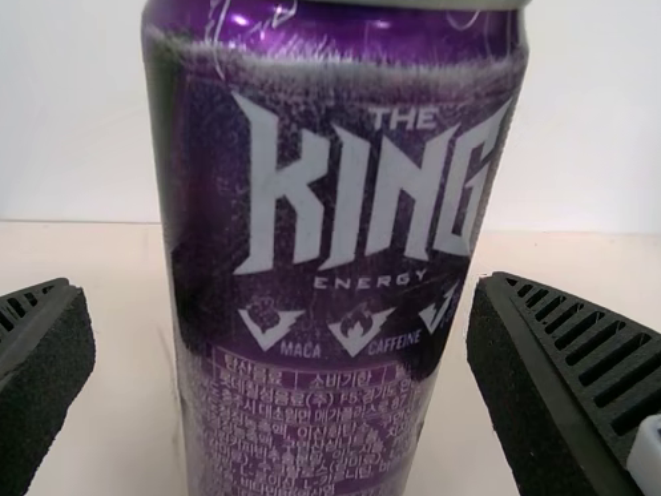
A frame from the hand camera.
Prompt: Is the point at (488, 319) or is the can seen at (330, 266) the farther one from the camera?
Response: The point at (488, 319) is the farther one.

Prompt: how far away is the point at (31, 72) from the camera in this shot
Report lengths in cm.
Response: 25.3 cm from the camera.

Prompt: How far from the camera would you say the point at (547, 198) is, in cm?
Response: Somewhere near 33.0 cm.

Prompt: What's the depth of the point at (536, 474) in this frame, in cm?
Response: Close to 8.2 cm.

